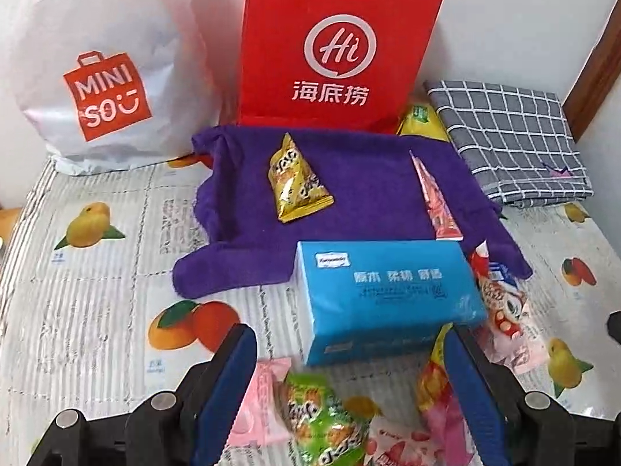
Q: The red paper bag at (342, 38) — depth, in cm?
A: 35.7cm
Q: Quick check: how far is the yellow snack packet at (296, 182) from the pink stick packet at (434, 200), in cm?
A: 17.0cm
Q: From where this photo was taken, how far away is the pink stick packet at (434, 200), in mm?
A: 423mm
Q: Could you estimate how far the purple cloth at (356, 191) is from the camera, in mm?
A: 431mm
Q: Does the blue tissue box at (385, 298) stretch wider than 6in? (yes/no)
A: no
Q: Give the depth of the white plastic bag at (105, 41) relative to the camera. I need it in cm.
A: 24.0cm
